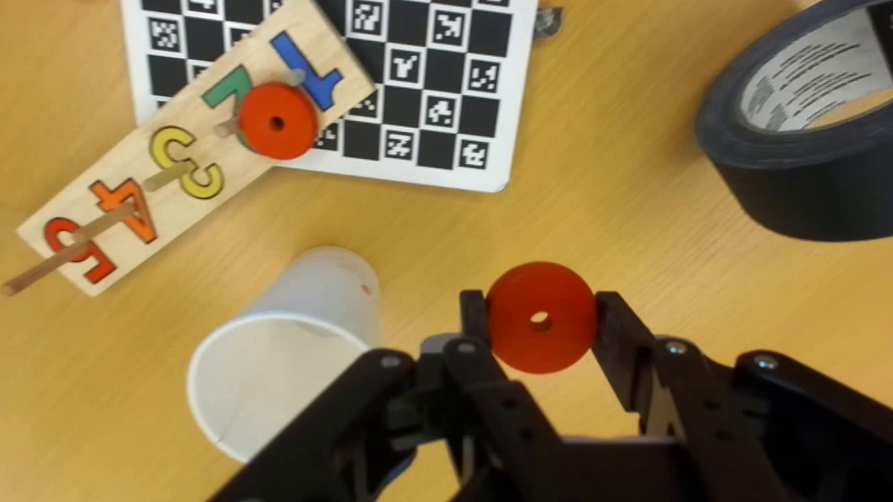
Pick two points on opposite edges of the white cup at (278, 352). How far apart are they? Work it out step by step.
Real size ≈ 12.2 cm
Opposite edges: (198, 424), (373, 269)
Apparent size = sqrt((373 - 198)^2 + (424 - 269)^2) = 234 px
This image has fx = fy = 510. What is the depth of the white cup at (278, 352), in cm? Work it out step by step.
Distance = focal length * real size / apparent size = 510 * 12.2 / 234 = 26.6 cm
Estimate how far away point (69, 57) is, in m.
0.263
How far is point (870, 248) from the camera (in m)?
0.329
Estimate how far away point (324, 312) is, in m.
0.230
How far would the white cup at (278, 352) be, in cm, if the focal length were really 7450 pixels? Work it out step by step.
Distance = focal length * real size / apparent size = 7450 * 12.2 / 234 = 388.4 cm
